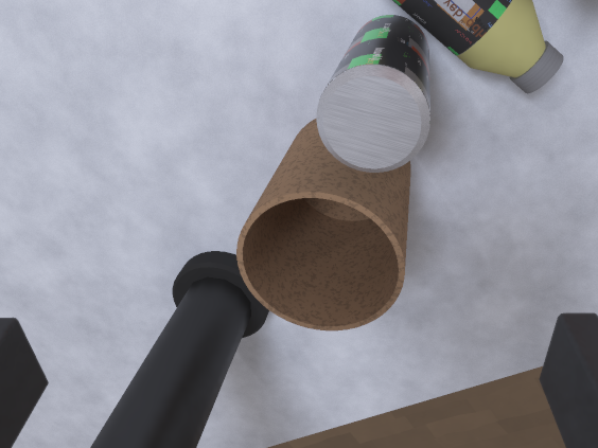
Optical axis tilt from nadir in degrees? 35
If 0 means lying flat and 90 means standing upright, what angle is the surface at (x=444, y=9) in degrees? 17
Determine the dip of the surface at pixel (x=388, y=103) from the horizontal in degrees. 0
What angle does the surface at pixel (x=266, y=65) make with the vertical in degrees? 90
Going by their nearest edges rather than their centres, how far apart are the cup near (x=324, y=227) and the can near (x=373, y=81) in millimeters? 20
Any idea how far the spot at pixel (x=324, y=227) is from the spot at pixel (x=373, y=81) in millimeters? 196
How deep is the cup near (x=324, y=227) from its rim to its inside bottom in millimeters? 122
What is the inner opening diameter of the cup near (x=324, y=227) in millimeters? 90
